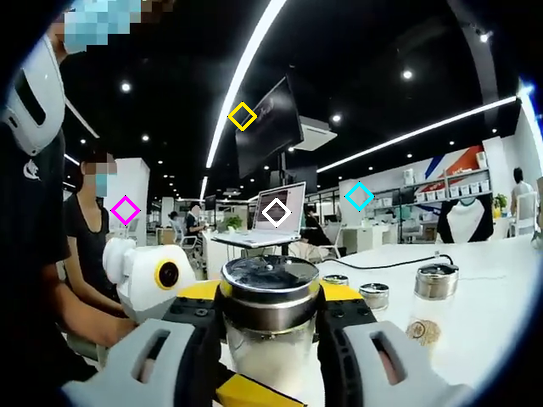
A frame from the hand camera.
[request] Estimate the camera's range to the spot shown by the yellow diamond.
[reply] About 3.21 meters
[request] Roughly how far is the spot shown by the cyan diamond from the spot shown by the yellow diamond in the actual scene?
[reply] About 4.25 meters
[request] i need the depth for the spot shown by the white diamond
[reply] About 0.88 meters
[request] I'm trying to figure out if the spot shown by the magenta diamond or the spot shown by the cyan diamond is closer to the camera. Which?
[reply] The spot shown by the magenta diamond
